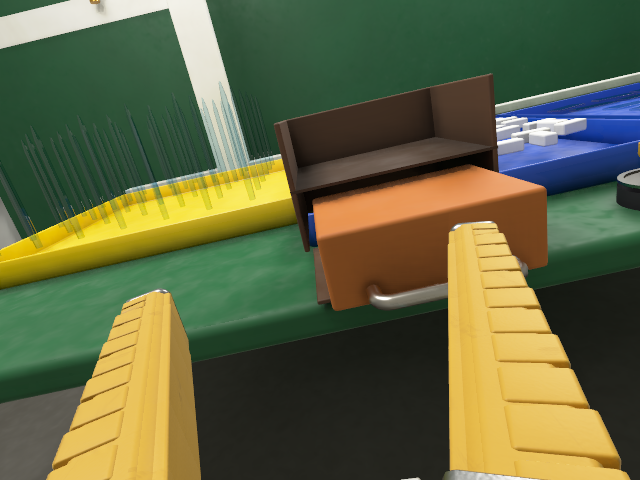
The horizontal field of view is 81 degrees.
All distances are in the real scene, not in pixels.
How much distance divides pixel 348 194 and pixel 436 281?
0.463 feet

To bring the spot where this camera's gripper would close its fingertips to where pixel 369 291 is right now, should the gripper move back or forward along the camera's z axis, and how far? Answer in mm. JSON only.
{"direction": "forward", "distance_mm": 121}

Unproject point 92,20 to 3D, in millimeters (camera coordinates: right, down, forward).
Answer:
(-1237, -1194, 2023)

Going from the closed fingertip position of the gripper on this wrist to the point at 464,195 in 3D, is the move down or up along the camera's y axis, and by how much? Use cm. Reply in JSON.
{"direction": "up", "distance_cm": 5.6}

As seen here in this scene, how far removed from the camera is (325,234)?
28.8 cm

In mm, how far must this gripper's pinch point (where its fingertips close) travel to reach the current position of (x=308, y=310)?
289

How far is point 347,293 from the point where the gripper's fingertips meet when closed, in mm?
139

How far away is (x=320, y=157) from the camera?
55.0 centimetres

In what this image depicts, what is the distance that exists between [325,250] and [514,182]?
0.549 feet

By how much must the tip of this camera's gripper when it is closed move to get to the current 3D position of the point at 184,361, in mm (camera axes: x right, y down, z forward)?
(-46, 24, -32)

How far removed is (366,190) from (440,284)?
15.5 centimetres

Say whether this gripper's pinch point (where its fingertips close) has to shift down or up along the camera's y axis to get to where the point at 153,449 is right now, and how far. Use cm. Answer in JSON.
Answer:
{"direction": "down", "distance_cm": 2.4}

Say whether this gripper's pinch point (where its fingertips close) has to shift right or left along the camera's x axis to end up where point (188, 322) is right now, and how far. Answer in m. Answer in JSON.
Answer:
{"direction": "left", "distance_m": 0.164}

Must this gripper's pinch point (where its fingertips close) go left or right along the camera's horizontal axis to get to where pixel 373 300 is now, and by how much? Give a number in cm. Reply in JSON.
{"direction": "right", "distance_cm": 4.3}

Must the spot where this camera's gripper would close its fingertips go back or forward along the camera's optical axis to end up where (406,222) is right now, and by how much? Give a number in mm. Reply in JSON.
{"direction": "forward", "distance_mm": 117}

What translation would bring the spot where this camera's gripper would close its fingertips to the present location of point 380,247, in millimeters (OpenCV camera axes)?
(50, -14, 123)

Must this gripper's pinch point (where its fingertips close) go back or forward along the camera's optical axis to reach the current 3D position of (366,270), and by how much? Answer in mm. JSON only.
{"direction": "forward", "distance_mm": 129}

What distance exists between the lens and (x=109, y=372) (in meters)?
0.10

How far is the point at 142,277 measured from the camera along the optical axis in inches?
26.71

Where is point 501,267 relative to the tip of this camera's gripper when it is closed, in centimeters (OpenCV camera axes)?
(5.8, -1.2, -5.5)
